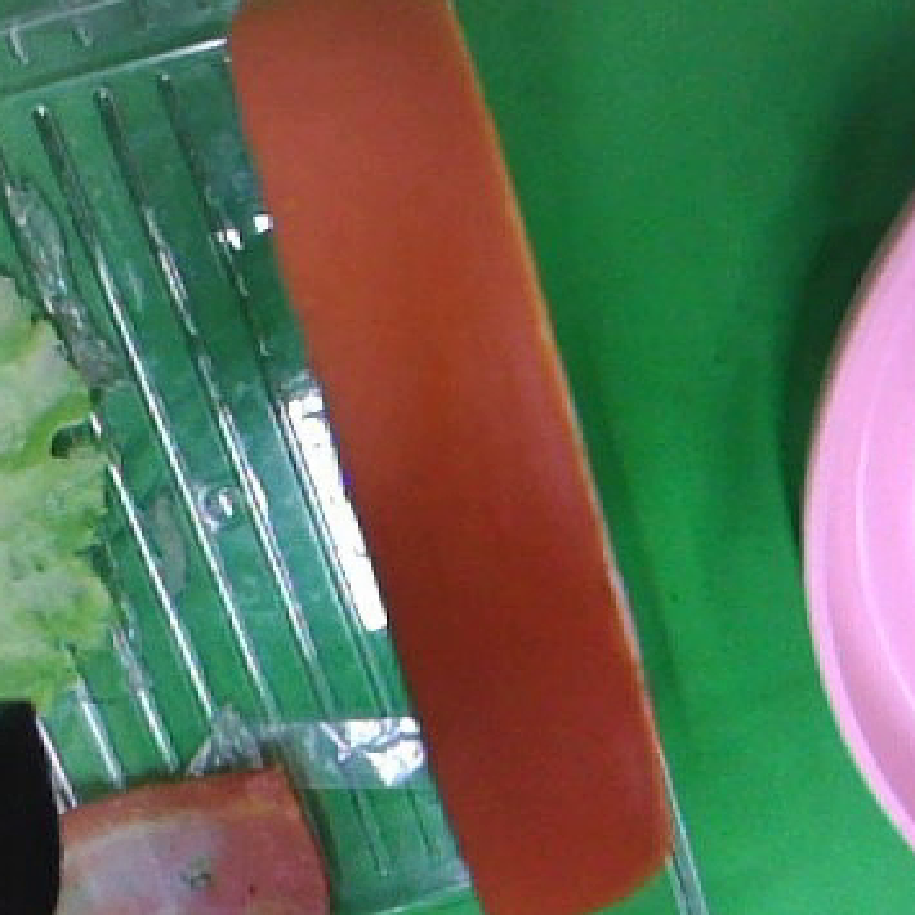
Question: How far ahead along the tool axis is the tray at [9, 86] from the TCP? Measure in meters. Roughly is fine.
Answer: 0.12 m

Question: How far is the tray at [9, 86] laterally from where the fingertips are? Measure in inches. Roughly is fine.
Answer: 4 in left

